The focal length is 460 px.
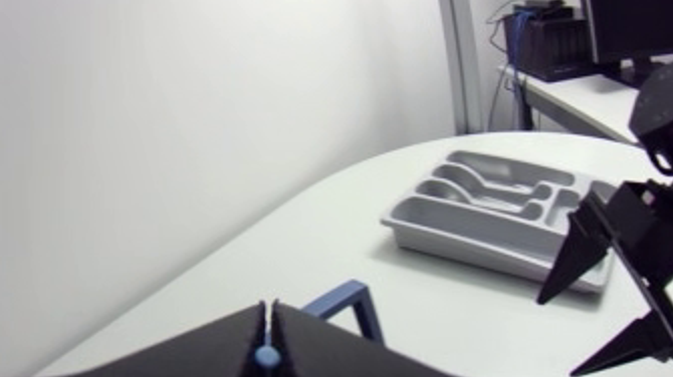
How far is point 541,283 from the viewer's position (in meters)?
0.58

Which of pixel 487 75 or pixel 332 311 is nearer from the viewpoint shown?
pixel 332 311

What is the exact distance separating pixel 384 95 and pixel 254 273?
67.0 cm

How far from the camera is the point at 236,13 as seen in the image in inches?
31.17

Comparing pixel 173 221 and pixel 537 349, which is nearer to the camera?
pixel 537 349

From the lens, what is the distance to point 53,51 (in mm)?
541

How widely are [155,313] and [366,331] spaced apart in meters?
0.45

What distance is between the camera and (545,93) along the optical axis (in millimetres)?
1286

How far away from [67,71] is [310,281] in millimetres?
489

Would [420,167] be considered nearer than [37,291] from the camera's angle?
No

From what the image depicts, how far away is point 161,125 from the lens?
2.331 feet

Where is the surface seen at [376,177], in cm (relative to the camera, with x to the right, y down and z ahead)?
(8.6, -2.4, 96.8)

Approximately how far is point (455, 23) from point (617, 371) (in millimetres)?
814

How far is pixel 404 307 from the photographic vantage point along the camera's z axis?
599 mm

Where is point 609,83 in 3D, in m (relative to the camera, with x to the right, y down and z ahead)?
(0.900, -0.339, 1.265)

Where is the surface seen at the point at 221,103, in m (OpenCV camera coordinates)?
(-0.206, -0.157, 0.801)

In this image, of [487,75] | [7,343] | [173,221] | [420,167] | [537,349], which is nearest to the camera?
[537,349]

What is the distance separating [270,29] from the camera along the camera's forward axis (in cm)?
86.4

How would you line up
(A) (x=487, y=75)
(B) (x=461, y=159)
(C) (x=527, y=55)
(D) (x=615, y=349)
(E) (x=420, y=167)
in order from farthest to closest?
(A) (x=487, y=75) > (C) (x=527, y=55) > (E) (x=420, y=167) > (B) (x=461, y=159) > (D) (x=615, y=349)

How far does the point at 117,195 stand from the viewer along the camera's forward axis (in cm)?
66.6

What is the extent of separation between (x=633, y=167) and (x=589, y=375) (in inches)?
21.84

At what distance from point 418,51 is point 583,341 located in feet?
3.38

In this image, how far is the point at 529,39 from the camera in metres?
1.33
